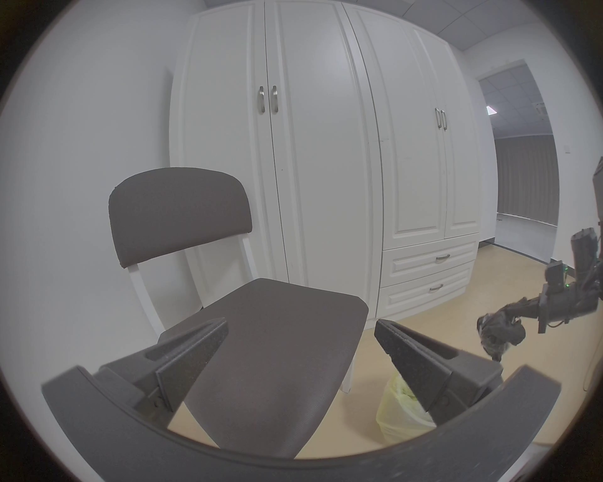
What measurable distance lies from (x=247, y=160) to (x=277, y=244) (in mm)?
314

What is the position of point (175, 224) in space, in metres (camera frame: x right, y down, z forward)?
(-0.293, -0.040, 0.320)

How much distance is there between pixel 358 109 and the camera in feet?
1.601

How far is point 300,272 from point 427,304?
81.3 centimetres

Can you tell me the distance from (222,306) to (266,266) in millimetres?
251

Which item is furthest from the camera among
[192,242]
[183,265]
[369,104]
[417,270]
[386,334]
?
[183,265]

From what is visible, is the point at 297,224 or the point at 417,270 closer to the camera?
the point at 297,224

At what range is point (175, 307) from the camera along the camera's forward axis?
66.1 cm

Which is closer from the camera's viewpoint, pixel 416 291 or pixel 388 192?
pixel 388 192

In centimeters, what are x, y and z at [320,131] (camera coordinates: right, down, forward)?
(6.7, -38.9, 50.3)

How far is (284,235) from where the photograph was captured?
586mm

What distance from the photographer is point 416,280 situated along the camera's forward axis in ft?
2.325

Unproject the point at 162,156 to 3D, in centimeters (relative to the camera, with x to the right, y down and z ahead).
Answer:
(-71.1, -44.3, 61.5)

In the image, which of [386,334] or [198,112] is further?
[198,112]

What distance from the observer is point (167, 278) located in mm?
645

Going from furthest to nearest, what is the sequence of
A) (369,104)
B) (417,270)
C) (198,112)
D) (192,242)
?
(417,270) → (369,104) → (198,112) → (192,242)

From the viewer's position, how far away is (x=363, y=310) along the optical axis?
0.334 meters

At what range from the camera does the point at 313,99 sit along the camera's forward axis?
46.7 centimetres

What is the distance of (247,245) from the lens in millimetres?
537

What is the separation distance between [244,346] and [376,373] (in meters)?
0.602

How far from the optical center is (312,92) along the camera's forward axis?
18.09 inches

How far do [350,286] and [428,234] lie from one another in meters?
0.455

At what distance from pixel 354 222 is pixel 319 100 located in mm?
477
